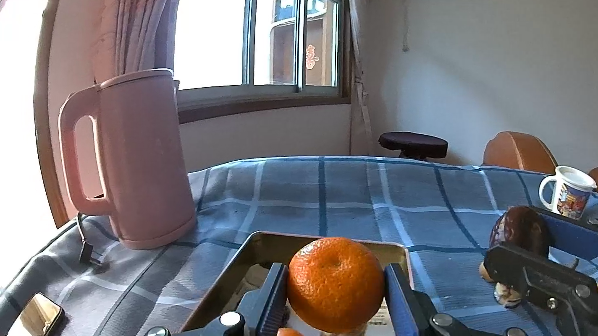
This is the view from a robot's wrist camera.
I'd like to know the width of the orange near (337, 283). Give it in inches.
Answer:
Maybe 1.7 inches.
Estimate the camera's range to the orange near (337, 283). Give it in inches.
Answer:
About 4.1 inches.
